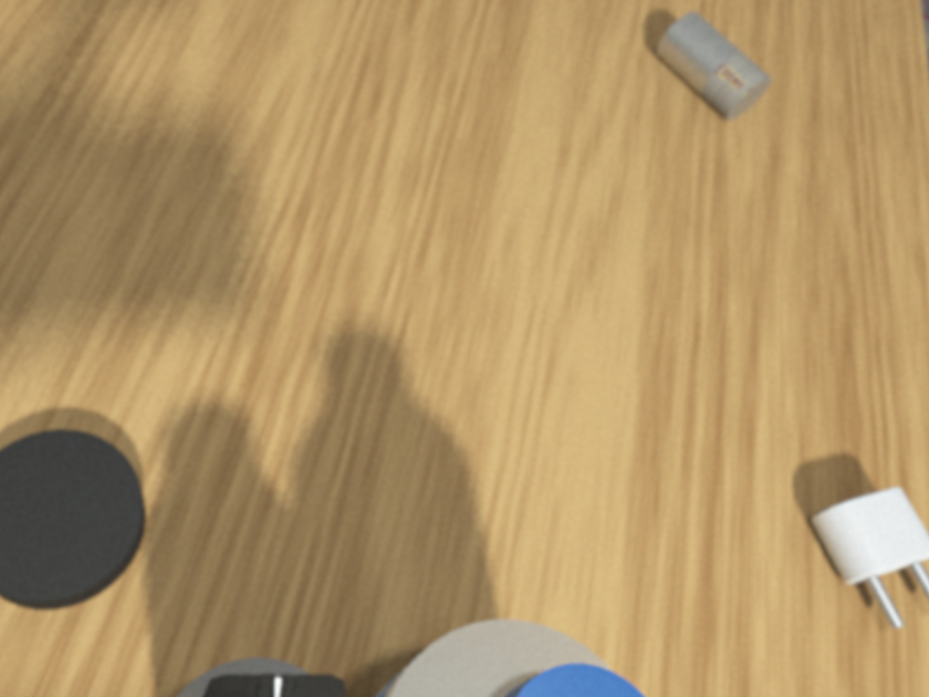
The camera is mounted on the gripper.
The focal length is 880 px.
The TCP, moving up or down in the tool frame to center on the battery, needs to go 8cm up.
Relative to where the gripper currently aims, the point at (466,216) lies 5cm right and 1cm up.
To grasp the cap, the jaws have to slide left.
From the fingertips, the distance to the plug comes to 26cm.
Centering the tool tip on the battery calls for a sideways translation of 18cm right.
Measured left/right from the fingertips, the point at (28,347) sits 11cm left.
